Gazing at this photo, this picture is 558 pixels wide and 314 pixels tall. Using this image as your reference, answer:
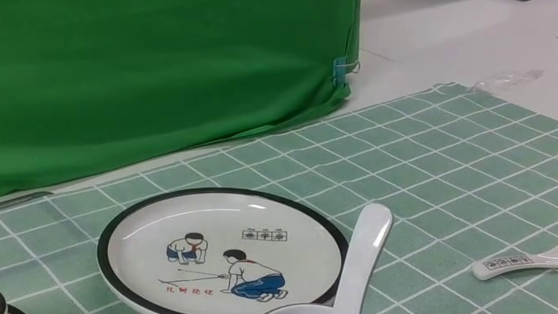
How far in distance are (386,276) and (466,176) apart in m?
0.209

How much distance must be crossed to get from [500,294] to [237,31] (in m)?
0.368

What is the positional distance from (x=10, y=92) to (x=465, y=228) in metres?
0.402

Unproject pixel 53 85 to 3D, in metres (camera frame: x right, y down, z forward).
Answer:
(-0.193, -0.061, 0.658)

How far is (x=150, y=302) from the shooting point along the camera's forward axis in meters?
0.500

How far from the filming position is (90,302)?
1.748 ft

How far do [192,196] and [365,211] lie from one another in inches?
11.23

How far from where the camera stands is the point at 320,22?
852mm

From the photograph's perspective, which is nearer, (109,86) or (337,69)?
(109,86)

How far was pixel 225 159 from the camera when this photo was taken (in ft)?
2.470

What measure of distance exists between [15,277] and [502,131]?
1.824 ft

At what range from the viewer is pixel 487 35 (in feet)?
3.943

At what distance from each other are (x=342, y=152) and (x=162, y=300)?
12.46 inches

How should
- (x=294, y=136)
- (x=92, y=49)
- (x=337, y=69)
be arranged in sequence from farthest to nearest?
(x=337, y=69), (x=294, y=136), (x=92, y=49)

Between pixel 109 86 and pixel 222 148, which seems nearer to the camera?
pixel 109 86

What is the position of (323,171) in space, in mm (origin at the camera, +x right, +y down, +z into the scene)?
(43, 15, 746)

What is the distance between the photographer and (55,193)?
668 millimetres

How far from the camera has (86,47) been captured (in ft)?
2.195

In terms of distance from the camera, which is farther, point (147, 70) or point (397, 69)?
point (397, 69)

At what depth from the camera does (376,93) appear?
3.104ft

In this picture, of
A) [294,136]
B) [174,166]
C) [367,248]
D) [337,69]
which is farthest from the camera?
[337,69]

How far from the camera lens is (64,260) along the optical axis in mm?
577

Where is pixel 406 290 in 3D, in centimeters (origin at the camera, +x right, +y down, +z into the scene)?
(9.7, 10.1, 57.7)
